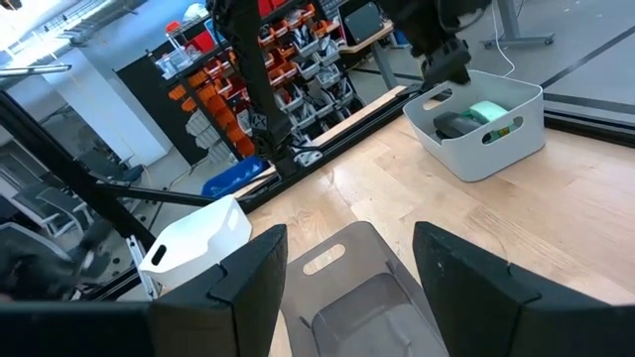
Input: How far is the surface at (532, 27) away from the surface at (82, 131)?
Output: Measured in 3D, the distance from the surface at (532, 27) to the surface at (82, 131) is 536 centimetres.
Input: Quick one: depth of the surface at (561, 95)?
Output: The camera sees the surface at (561, 95) at a depth of 197 centimetres.
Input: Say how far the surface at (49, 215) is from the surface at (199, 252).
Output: The distance separating the surface at (49, 215) and the surface at (199, 252) is roughly 406 centimetres.
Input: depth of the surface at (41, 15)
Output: The surface at (41, 15) appears at a camera distance of 360 centimetres.
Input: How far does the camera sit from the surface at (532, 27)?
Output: Seen from the camera, the surface at (532, 27) lies at a depth of 295 centimetres.
